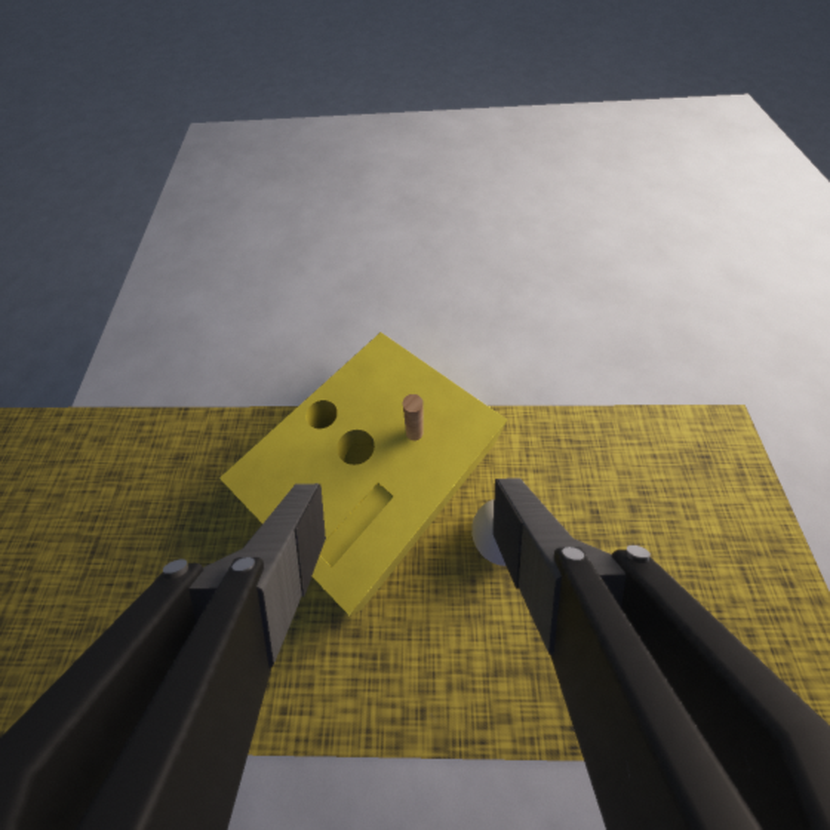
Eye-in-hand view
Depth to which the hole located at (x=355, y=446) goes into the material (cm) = 2.6
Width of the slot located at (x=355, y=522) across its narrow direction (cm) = 1.4
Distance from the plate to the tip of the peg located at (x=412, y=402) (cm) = 4.4
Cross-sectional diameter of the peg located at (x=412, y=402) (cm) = 1.2
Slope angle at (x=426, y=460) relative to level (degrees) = 0
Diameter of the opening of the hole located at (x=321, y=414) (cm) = 2.2
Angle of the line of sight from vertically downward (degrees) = 26
